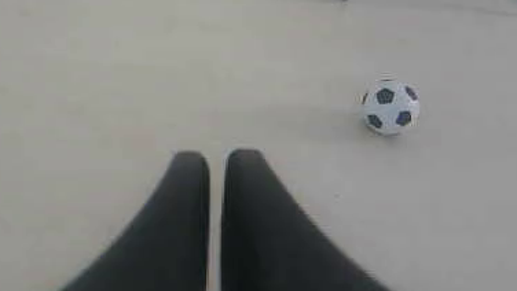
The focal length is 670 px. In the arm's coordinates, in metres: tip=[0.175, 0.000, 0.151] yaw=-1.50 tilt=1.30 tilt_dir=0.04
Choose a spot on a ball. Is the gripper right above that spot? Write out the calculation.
Ball: pixel (389, 106)
Going straight down, the gripper lands: below the image
Gap right in the image ≈ 0.126 m
Gap up in the image ≈ 0.240 m
Image right, in the arm's axes = (cos(yaw), sin(yaw)) = (cos(-1.50), sin(-1.50)) = (0.071, -0.997)
Image up, in the arm's axes = (-sin(yaw), cos(yaw)) = (0.997, 0.071)
Move = gap right · image right + gap up · image up = 0.126 · (0.071, -0.997) + 0.240 · (0.997, 0.071) = (0.248, -0.109) m
New position = tip + move = (0.175, 0.000) + (0.248, -0.109) = (0.423, -0.109) m
Distance to move = √(0.248² + (-0.109)²) = 0.271 m
Lined up (within 0.02 m)? 0.271 ≥ 0.02, so no
